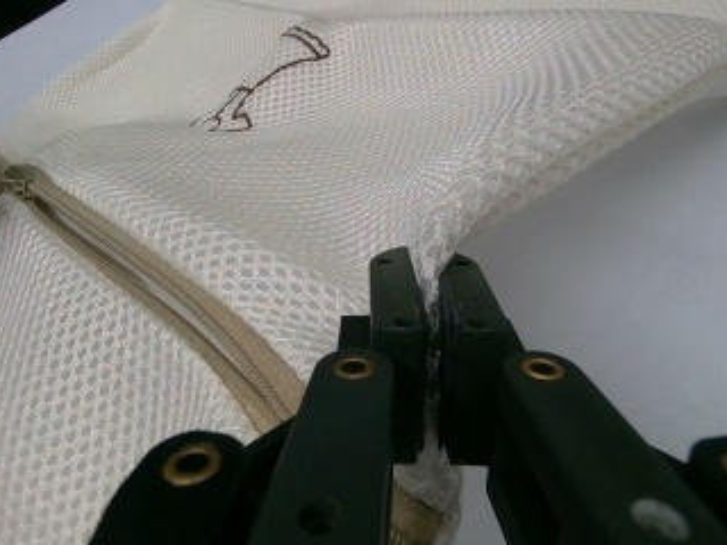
Please report the distance between the lens and the spot at pixel column 587, row 48. 17 centimetres
What's the length of the vector from the spot at pixel column 375, row 216 to the spot at pixel column 591, row 255? 8 centimetres
Which is farther away in this picture, the spot at pixel column 578, row 37 or the spot at pixel column 453, row 48? The spot at pixel column 453, row 48
What's farther from the viewpoint: the spot at pixel column 337, row 171 or the spot at pixel column 591, row 255? The spot at pixel column 337, row 171
Where along the depth axis is the spot at pixel column 500, row 269, counting from the camera? 18 centimetres
Checking: how far is the spot at pixel column 500, row 269 from the spot at pixel column 453, row 48? 11 centimetres
How far are the spot at pixel column 337, row 171 and the spot at pixel column 578, row 37 from each other? 10 centimetres
